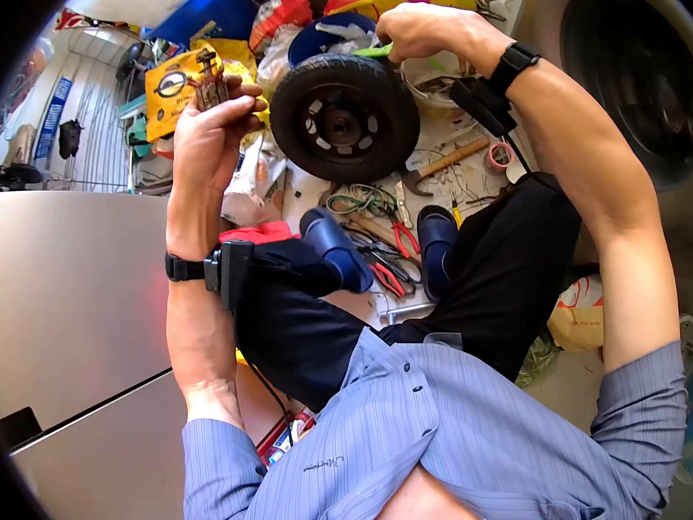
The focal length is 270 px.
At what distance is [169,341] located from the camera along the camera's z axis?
0.816 feet

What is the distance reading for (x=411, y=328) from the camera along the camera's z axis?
45.3 centimetres

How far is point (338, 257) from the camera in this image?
66.9 cm

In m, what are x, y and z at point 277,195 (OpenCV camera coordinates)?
(-0.232, -0.212, 0.850)

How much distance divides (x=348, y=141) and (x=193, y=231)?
53.2cm

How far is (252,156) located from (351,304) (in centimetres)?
54.6

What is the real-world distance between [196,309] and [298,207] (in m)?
0.677

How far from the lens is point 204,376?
9.99 inches

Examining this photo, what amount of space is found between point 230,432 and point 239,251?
0.182 m

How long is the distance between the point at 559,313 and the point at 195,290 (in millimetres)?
766

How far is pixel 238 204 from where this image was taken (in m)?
0.773

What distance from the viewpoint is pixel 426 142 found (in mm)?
729

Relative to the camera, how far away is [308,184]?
86.0 cm

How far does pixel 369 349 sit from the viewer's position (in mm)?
390

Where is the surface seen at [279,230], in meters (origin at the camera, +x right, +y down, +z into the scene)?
(-0.206, -0.090, 0.799)

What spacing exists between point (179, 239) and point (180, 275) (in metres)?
0.035

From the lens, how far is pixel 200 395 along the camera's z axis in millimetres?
244

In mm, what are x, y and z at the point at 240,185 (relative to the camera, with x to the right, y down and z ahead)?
(-304, -211, 698)
